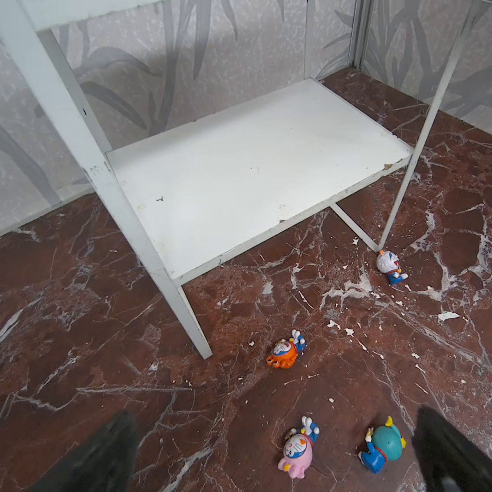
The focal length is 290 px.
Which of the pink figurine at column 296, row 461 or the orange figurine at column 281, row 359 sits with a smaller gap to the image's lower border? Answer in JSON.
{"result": "the pink figurine"}
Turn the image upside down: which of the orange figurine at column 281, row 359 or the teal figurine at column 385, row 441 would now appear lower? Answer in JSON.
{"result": "the orange figurine"}
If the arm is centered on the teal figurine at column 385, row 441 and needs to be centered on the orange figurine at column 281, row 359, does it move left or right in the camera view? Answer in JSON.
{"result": "left"}
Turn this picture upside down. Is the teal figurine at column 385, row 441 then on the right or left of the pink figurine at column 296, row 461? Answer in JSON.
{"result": "left"}
